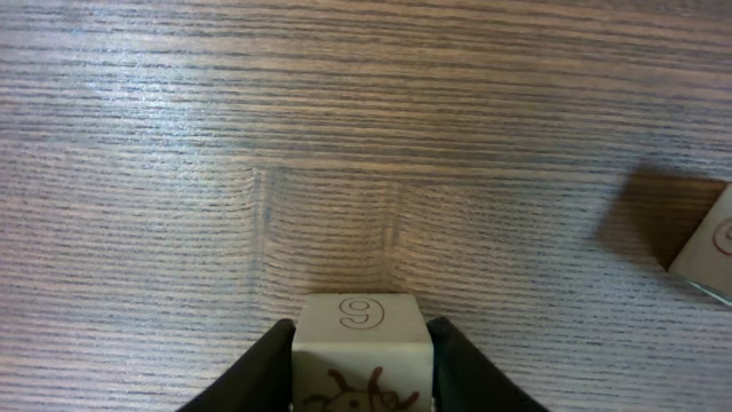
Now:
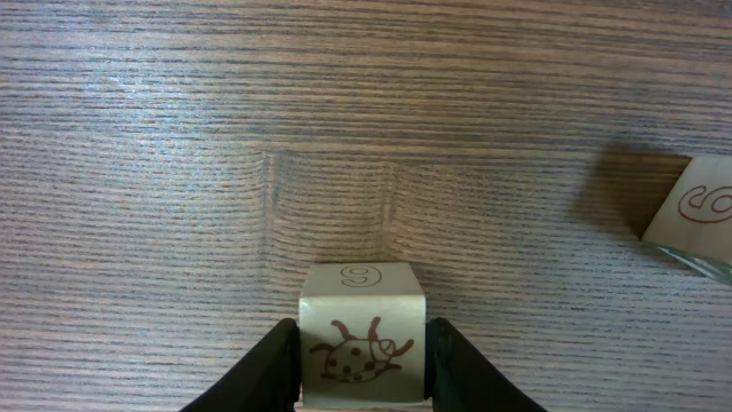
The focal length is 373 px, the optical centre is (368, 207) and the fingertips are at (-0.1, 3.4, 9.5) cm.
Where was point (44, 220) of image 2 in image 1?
[13, 238]
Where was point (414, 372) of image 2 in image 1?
out of view
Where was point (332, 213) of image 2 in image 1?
[329, 236]
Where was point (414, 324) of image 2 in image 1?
[420, 375]
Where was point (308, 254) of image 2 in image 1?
[302, 280]
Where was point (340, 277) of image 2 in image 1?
[338, 314]
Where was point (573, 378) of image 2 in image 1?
out of view
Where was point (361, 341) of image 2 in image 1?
[360, 393]
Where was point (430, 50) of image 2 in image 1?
[441, 59]
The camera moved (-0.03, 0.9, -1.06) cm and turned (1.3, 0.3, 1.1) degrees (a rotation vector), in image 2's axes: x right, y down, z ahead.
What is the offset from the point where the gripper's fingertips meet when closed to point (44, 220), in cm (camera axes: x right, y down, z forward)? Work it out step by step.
Same point in image 1: (13, 238)
Lens distortion: small
Corrected for the turn = (13, 238) rotated by (-1.3, -0.3, -1.1) degrees = (9, 254)
Shift in x = 9 - 44 = -35 px
Pixels from centre = 9 - 368 = -359 px
Depth = (focal length · move right - pixels from centre · move ahead) / shift = (373 · (-0.03) - (-359) · (-1.06)) / (-35) = (-11.19 - 380.54) / (-35) = -391.73 / (-35) = 11.2 cm
Right of the camera ≈ -9.9 cm
Down from the camera ≈ 0.4 cm
Offset = (right, down, depth) - fingertips = (-9.9, 0.4, 11.2) - (-0.1, 3.4, 9.5) = (-9.8, -3.0, 1.7) cm
If I closed now, would that point be between the fingertips? no
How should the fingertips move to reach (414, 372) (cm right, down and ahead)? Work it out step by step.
Same point in image 1: out of view, so can't triangulate
Depth ≈ 8.8 cm
Right of the camera = (x - centre x) · depth / focal length = (414 - 368) · 8.8 / 373 = 1.1 cm
Down from the camera = (y - centre y) · depth / focal length = (372 - 207) · 8.8 / 373 = 3.9 cm
Offset = (right, down, depth) - fingertips = (1.1, 3.9, 8.8) - (-0.1, 3.4, 9.5) = (1.2, 0.5, -0.7) cm
If I closed now, would that point be between the fingertips? yes
